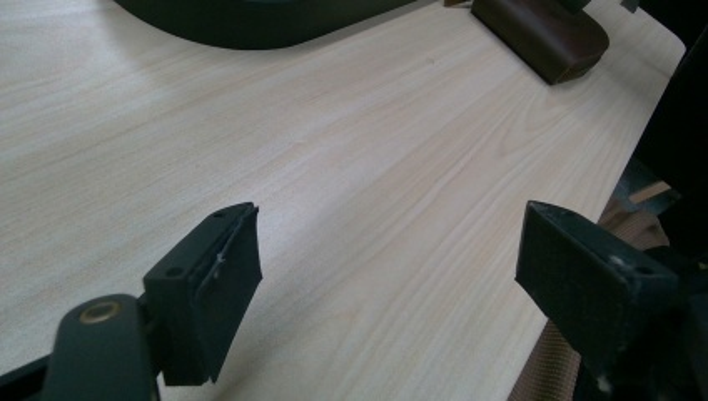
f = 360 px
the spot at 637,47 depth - 15.3 inches
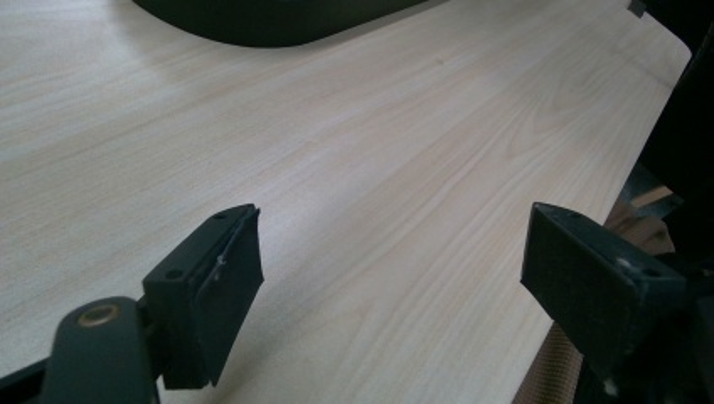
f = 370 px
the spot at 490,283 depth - 7.1 inches
